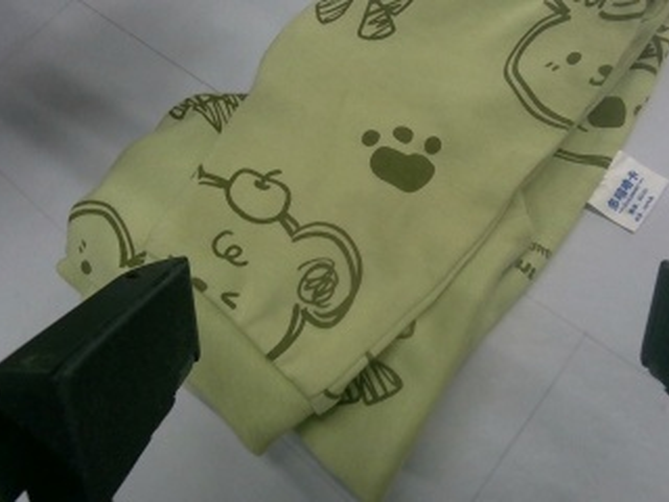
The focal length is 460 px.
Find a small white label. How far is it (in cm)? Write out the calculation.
Location: (628, 191)
Endpoints: (604, 179), (650, 207)
Apparent size = √((650 - 604)² + (207 - 179)²) = 54 px
Real size ≈ 1.9 cm
Depth = focal length · real size / apparent size = 460 · 1.9 / 54 = 16.2 cm
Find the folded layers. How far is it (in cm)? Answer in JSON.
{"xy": [373, 178], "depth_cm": 15.6}
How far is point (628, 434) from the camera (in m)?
0.144
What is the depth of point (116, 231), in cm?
15.1
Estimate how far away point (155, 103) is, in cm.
21.3
